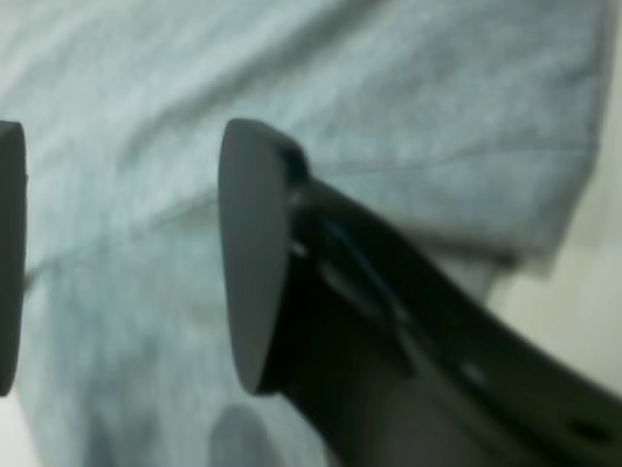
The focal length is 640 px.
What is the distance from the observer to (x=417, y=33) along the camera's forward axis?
0.872 feet

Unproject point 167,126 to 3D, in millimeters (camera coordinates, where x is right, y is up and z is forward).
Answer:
(-60, 45, 263)

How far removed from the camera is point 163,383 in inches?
9.38

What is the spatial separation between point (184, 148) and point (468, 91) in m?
0.110

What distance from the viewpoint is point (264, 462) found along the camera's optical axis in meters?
0.230

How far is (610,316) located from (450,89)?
0.309 feet

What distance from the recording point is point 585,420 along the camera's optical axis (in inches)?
2.48

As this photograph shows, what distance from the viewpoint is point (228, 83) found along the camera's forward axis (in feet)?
0.871

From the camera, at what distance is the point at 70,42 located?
0.276 metres

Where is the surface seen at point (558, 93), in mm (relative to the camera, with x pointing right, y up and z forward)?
(86, 51, 256)

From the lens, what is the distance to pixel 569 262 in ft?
0.794

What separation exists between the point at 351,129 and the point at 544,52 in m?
0.074

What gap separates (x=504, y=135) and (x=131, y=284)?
15.0 centimetres

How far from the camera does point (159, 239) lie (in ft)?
0.825

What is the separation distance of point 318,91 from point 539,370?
20.6 centimetres

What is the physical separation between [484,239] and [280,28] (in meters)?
0.116

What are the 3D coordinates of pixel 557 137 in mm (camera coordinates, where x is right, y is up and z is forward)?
(84, 35, 252)

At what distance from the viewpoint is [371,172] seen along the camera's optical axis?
25.3 centimetres
